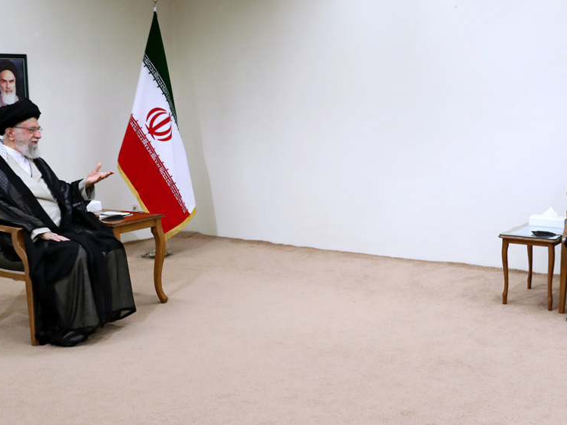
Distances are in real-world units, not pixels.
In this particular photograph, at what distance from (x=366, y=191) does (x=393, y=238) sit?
1.56 ft

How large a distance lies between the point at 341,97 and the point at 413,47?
80cm

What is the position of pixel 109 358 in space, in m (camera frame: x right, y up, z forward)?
(-0.89, -0.75, 3.40)

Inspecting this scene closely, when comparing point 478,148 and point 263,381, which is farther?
point 478,148

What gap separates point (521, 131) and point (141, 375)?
3.26 m

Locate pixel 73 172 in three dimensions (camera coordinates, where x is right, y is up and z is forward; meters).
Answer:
(-1.87, 0.36, 5.94)

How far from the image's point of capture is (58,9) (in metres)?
5.77

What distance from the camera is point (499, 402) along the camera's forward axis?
8.80 ft

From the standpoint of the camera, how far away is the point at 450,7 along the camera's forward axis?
16.4 feet

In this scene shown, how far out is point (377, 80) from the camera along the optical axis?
5.45m

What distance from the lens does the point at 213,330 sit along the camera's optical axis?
12.4ft

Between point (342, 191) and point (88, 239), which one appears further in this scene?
point (342, 191)

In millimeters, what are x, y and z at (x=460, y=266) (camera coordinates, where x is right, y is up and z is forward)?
(1417, -433, 5129)

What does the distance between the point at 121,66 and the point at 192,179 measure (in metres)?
1.32

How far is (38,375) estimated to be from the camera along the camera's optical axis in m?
3.19

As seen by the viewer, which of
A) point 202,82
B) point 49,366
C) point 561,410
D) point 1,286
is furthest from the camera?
point 202,82

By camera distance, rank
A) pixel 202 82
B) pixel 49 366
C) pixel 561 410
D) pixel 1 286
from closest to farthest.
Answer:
pixel 561 410, pixel 49 366, pixel 1 286, pixel 202 82

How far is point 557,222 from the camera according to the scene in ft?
13.7

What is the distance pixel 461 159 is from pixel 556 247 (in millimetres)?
1071

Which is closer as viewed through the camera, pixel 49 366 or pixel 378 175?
pixel 49 366

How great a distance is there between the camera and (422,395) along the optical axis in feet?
9.15

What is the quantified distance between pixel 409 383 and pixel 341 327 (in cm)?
89

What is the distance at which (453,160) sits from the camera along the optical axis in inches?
202
